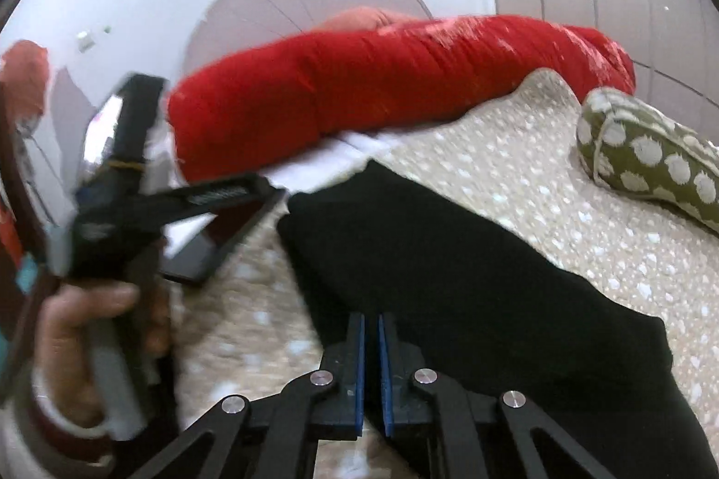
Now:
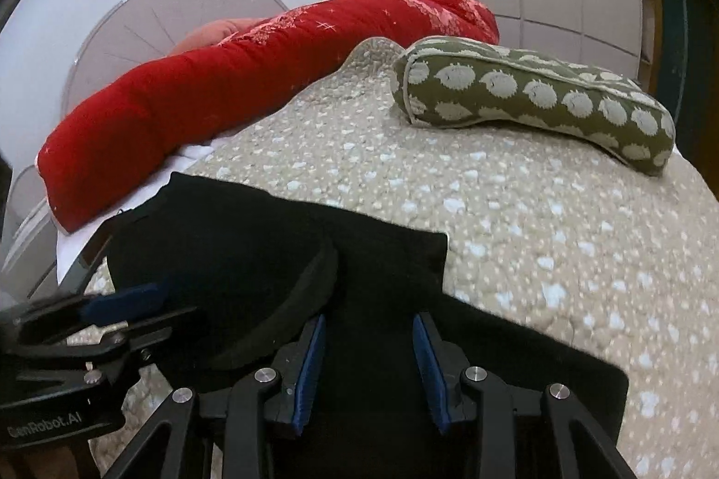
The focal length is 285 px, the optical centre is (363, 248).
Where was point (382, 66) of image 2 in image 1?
[552, 102]
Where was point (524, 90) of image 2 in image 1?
[694, 181]
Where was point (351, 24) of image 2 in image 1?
[526, 49]
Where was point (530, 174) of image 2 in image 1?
[689, 269]
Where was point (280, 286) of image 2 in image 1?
[539, 357]
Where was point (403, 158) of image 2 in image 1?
[598, 222]
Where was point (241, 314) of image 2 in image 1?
[495, 380]
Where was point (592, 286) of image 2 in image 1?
[714, 388]
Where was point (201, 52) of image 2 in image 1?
[381, 38]
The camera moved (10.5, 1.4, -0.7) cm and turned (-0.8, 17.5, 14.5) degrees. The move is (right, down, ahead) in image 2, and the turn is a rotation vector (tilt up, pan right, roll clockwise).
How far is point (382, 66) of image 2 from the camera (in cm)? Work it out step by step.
In image 1: (552, 102)
Lens distortion: too large to triangulate
Estimated depth ~ 48.4 cm
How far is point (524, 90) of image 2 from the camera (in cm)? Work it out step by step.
In image 1: (694, 181)
Lens distortion: too large to triangulate
Estimated depth ~ 24.4 cm
